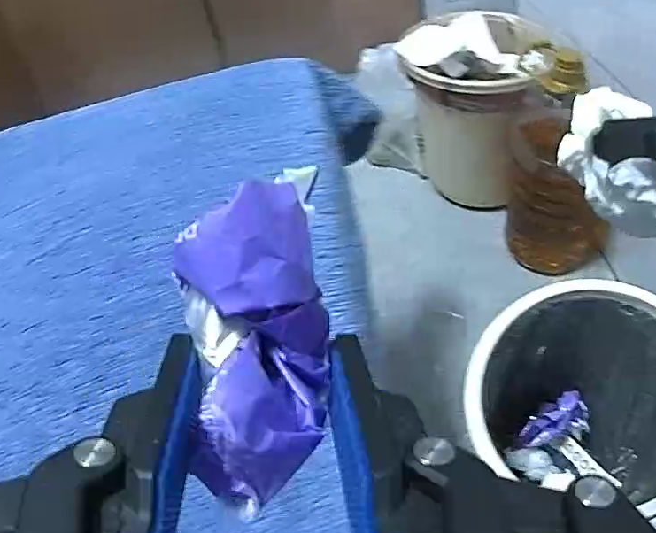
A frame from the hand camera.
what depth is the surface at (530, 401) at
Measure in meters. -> 0.58 meters
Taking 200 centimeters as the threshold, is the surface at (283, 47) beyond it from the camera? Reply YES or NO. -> NO
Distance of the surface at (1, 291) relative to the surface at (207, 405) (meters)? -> 0.30 meters
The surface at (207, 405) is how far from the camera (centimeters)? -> 10 centimeters
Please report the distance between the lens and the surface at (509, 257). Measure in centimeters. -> 88 centimeters
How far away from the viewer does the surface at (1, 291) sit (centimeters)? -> 33 centimeters
